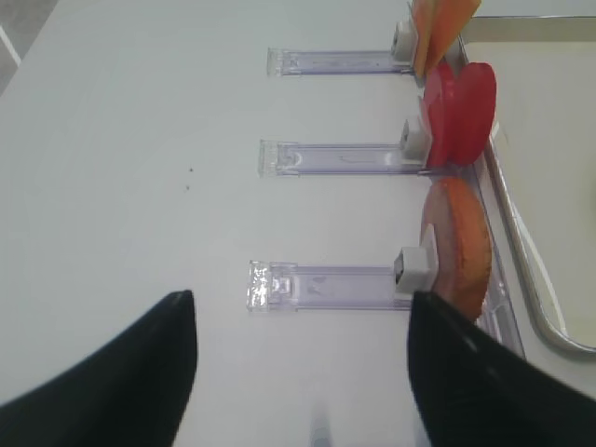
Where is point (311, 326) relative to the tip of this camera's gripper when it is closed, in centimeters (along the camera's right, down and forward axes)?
(0.8, 5.9, 19.9)

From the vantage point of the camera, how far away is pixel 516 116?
0.43 metres

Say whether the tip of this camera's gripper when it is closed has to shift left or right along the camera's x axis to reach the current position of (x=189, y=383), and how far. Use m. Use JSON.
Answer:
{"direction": "left", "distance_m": 0.028}

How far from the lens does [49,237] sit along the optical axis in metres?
0.37

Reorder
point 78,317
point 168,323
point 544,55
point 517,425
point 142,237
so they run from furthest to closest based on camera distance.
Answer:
point 544,55
point 142,237
point 78,317
point 168,323
point 517,425

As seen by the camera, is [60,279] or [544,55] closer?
[60,279]

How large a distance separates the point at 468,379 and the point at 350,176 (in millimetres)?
321

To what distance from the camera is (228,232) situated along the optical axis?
1.207 feet

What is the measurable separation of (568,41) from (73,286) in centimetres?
53.2

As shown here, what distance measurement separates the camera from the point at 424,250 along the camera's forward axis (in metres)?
0.30

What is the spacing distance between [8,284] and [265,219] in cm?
19.9

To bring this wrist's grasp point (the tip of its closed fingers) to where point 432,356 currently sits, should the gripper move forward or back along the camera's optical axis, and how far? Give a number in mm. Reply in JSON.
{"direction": "back", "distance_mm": 21}

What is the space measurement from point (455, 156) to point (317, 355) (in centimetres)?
18.9

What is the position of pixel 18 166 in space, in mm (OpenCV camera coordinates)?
(-255, -33, 418)

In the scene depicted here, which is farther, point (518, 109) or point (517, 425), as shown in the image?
point (518, 109)

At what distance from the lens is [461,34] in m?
0.50

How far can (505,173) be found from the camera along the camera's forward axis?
39.1 cm

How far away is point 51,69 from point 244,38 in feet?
0.70

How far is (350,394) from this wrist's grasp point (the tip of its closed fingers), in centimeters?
19.8

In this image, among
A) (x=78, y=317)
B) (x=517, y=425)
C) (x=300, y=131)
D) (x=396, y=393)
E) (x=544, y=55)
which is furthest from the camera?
(x=544, y=55)

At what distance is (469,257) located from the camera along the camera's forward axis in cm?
24.5

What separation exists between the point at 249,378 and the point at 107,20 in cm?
46.9

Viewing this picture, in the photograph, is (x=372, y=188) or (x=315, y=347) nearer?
(x=315, y=347)

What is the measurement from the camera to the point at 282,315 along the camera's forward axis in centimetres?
32.5

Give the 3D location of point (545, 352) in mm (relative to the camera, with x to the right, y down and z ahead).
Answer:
(163, 99, 305)

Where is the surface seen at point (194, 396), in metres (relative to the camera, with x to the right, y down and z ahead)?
(-0.067, 0.124, 0.295)

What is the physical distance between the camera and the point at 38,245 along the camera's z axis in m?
0.37
